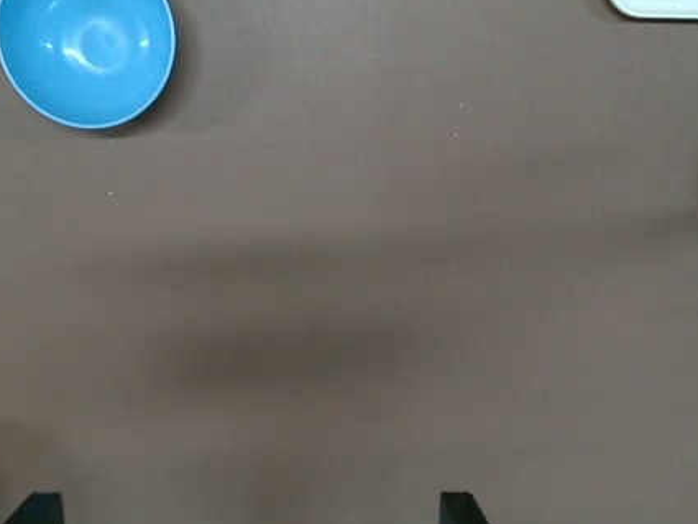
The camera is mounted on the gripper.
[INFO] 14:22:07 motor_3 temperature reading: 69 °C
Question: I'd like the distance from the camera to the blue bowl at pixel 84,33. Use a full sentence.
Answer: The camera is separated from the blue bowl at pixel 84,33 by 49.1 centimeters.

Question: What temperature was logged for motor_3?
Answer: The logged temperature for motor_3 was 69 °C.

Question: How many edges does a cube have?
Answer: A cube has 12 edges.

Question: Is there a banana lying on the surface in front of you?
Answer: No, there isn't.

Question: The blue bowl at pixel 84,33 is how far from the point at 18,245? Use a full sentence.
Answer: The distance separating the point at 18,245 and the blue bowl at pixel 84,33 is roughly 19.2 centimeters.

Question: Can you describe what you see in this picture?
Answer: I see a mostly bare brownish-grey surface with a shiny blue bowl at the top left, the corner of a white object at the top right, and two dark gripper tips at the bottom edge.

